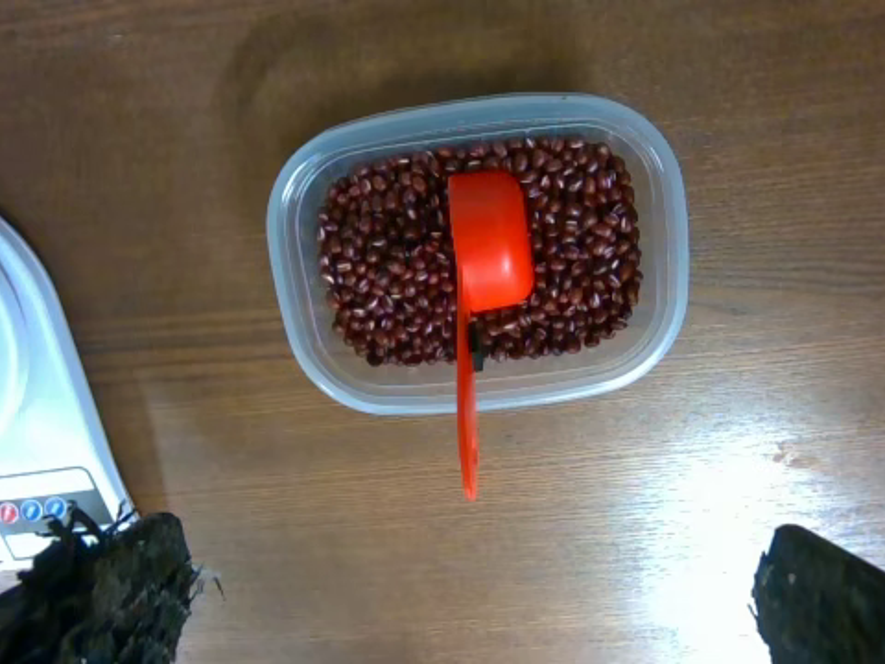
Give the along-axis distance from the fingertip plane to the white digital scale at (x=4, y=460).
About 18.5 cm.
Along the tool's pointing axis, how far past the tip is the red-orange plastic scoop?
About 15.7 cm.
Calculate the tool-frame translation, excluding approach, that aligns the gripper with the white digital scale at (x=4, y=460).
Left by 25.5 cm / down by 12.2 cm.
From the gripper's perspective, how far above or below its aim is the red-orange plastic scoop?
Up by 1.4 cm.
